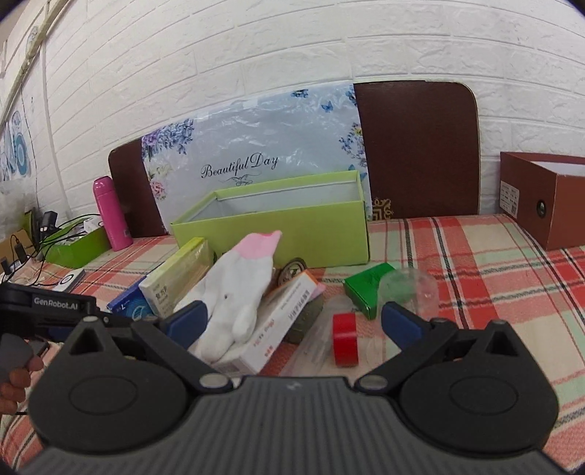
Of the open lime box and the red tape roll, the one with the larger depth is the open lime box.
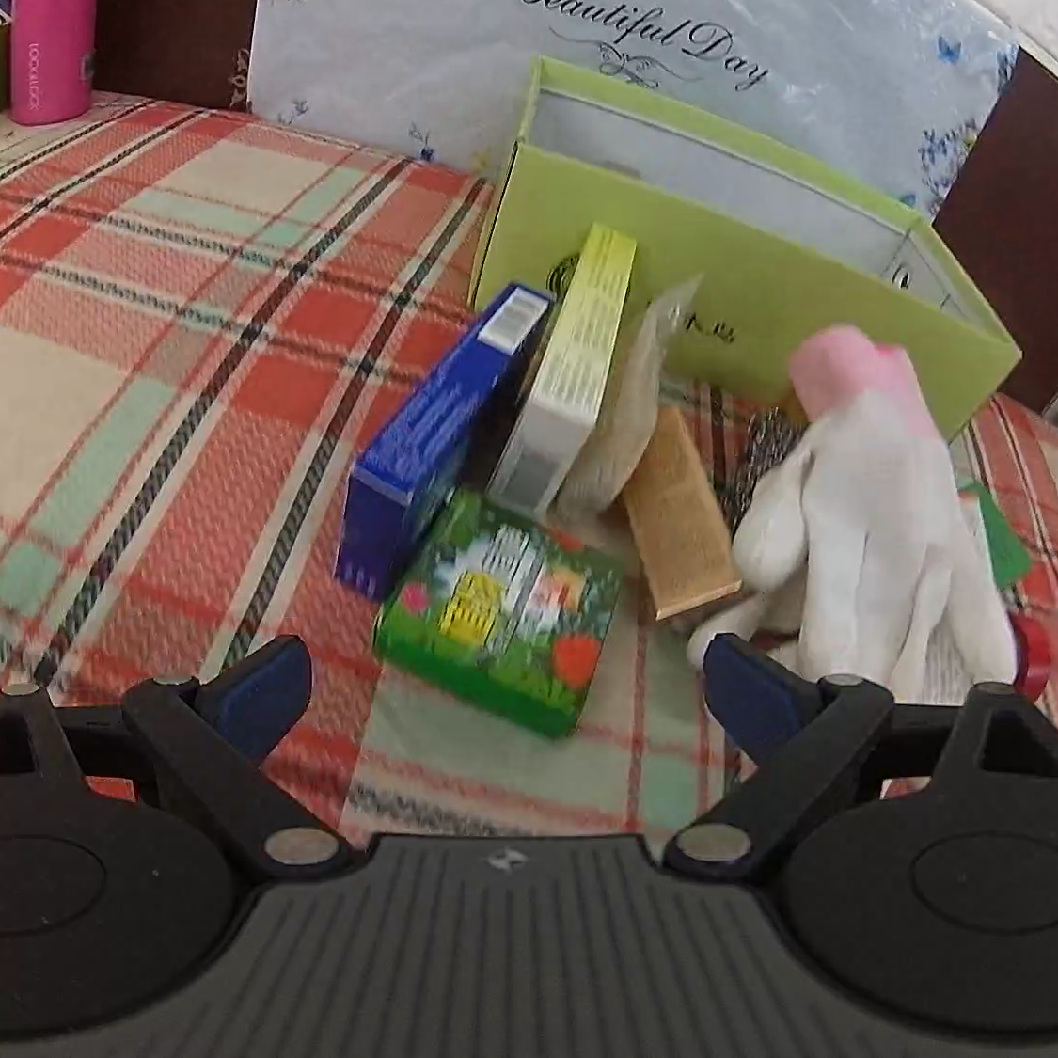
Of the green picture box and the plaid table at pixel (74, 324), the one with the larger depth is the plaid table.
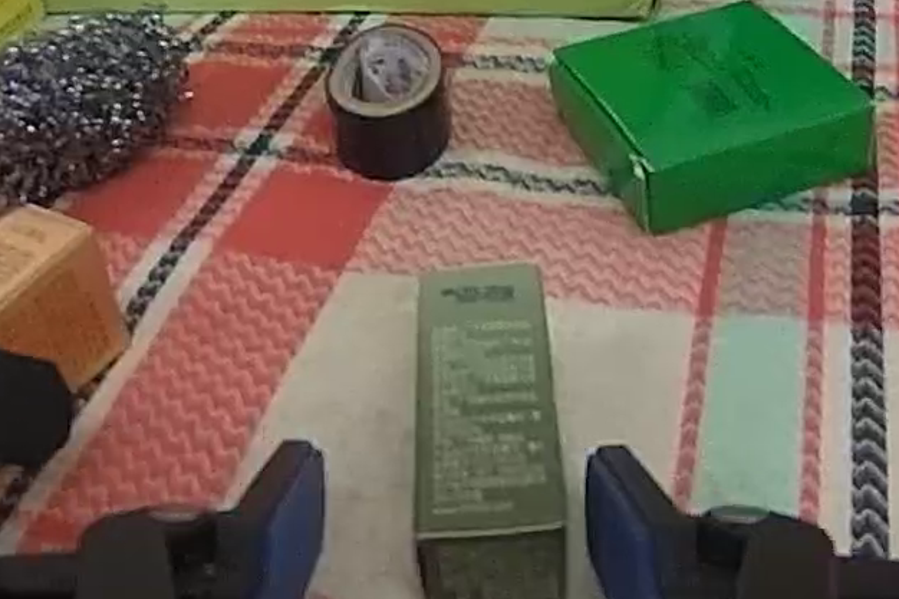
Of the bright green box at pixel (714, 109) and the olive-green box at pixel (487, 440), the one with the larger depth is the bright green box.
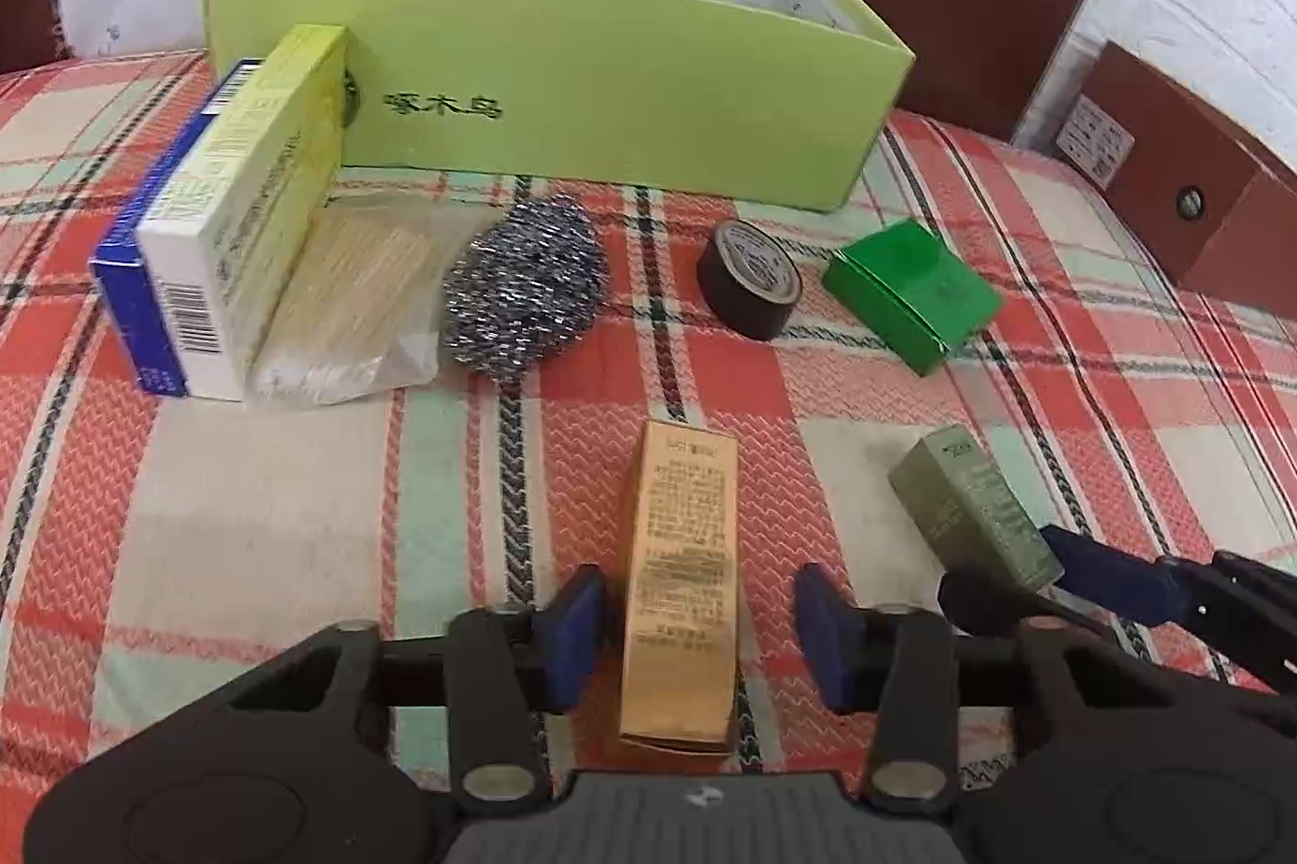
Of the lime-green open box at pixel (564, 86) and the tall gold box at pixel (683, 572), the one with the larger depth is the lime-green open box.
